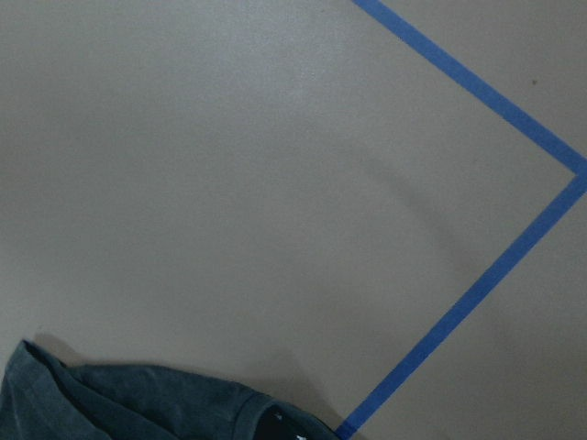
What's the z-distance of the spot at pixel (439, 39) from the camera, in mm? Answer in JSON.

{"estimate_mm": 256}

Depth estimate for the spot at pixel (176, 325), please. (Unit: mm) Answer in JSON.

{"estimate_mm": 289}

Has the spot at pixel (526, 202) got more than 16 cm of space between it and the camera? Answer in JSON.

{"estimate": true}

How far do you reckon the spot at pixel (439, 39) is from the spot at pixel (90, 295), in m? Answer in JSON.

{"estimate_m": 0.288}

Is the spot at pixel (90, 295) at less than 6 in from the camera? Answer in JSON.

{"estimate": false}

